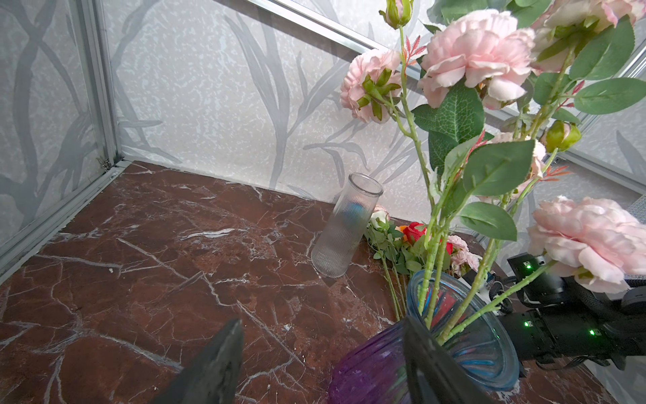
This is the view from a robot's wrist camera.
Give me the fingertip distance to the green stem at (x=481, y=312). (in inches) 8.4 inches
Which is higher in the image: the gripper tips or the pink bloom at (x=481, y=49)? the pink bloom at (x=481, y=49)
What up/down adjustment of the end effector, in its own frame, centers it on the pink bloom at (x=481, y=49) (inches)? 4.2 inches up
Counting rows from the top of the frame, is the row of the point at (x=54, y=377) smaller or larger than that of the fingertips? larger
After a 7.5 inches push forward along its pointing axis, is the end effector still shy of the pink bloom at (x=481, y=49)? no
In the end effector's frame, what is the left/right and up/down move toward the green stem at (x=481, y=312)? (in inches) 6.3 inches right / 4.2 inches down
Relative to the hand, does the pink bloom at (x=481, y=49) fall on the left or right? right
